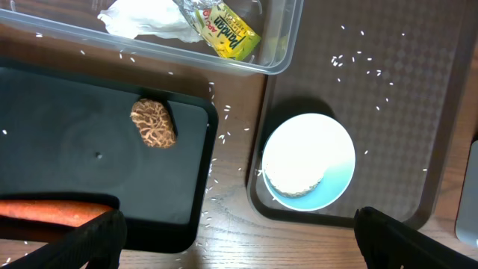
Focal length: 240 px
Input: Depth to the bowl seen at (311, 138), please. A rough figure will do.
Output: 0.32 m
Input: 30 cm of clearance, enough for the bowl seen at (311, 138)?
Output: yes
